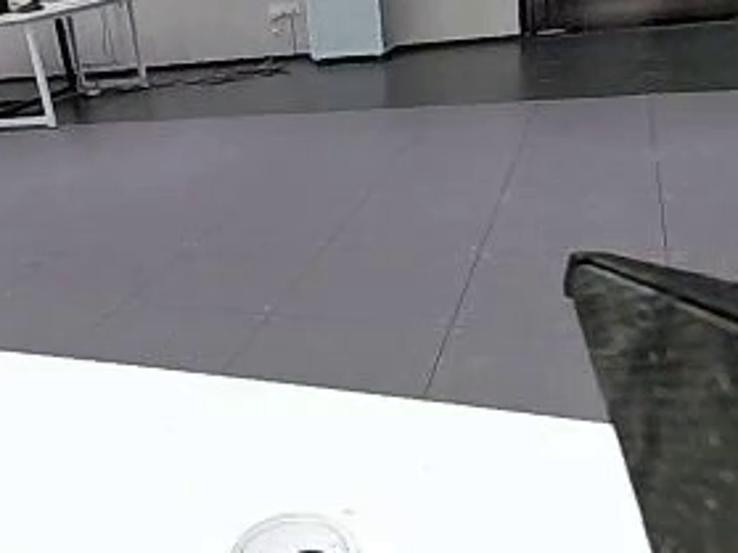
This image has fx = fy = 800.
the point at x=207, y=535 further than 20 cm from cam
Answer yes or no. yes
Please tell me the depth of the point at x=699, y=504 as seen from the camera. A rough figure will do. About 8 cm.
Tell me the distance from the camera to the point at x=630, y=292. A rough figure will do. It's roughly 9 cm from the lens.
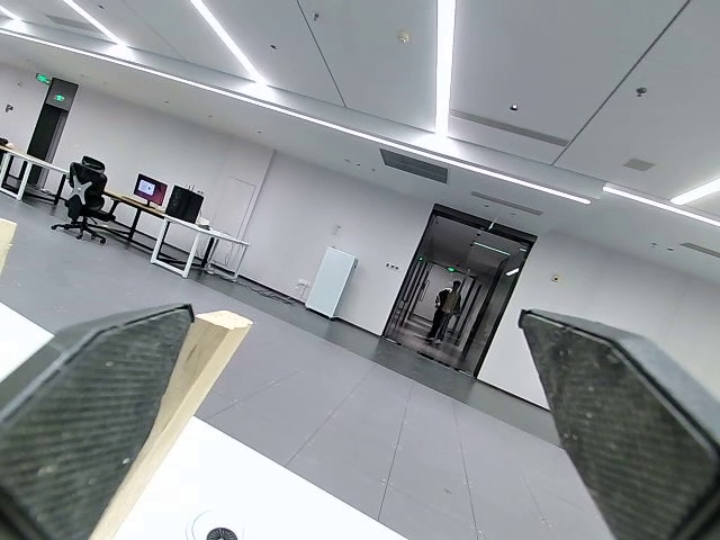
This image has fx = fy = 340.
the point at x=188, y=401 further than 30 cm from cam
Answer yes or no. no
Please tell me the depth of the point at x=321, y=509 as seen from the camera. A rough figure will do. About 40 cm.
Tell me the distance from the camera to the point at x=565, y=362. A rough figure will do. It's roughly 7 cm from the lens.
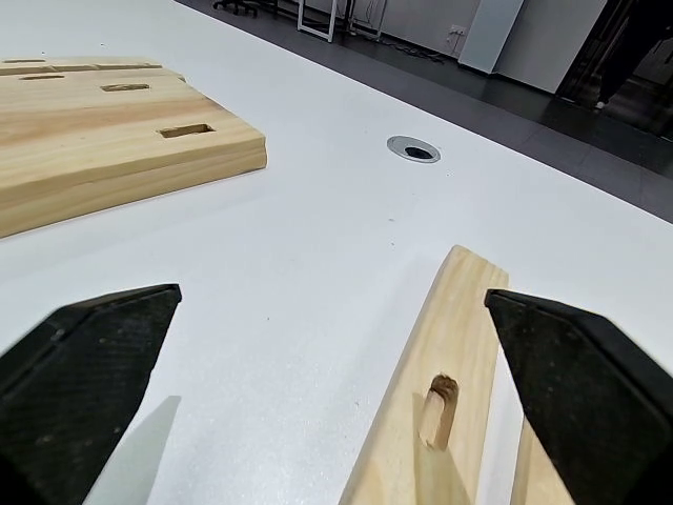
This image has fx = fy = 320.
the point at x=98, y=364 further than 10 cm from cam
Answer yes or no. no
Please tell me the depth of the point at x=452, y=184 as seen from the camera. A rough figure will do. About 29 cm.
Tell me the distance from the camera to the point at x=383, y=457. A rough figure will do. It's roughly 10 cm from the lens.
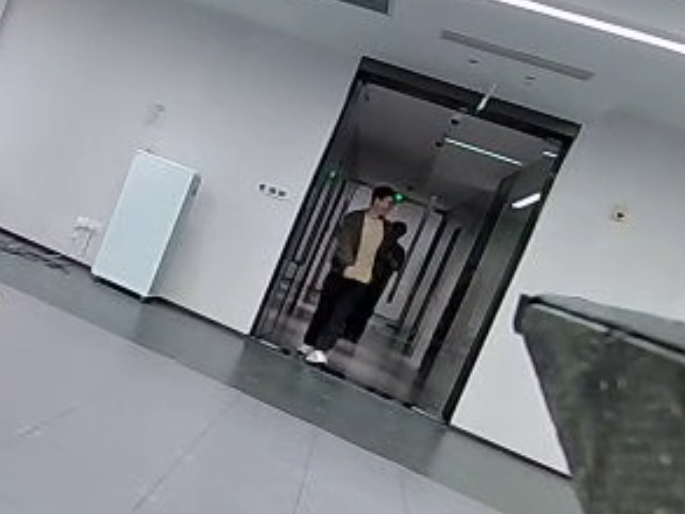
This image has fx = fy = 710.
the point at x=587, y=349 further than 6 cm from cam
Answer yes or no. yes
Please tell me the depth of the point at x=569, y=407 as seen from the camera. A rough figure will do. About 9 cm.
Tell me the distance from the camera to the point at x=616, y=438. A rough figure will do. It's roughly 8 cm from the lens.
